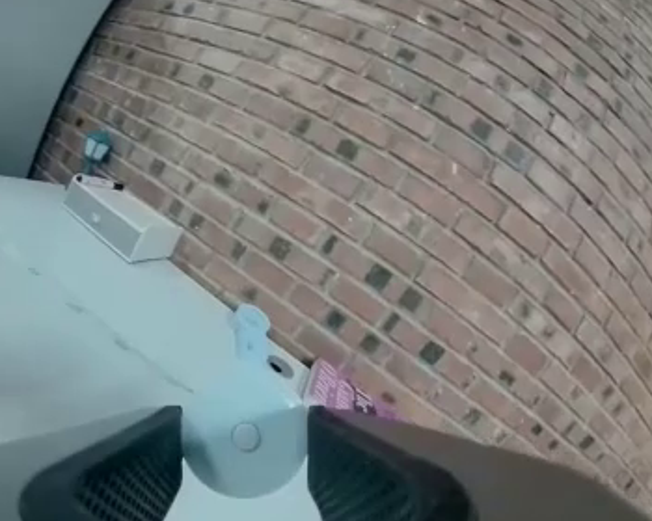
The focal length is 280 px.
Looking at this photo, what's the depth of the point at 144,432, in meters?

0.058 m

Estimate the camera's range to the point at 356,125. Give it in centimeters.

53.4 cm

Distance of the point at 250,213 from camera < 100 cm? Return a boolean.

True

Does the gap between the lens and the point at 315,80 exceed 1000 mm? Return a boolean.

False

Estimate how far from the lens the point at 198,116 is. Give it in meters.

0.554 m

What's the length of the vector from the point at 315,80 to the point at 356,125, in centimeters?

12.8 cm

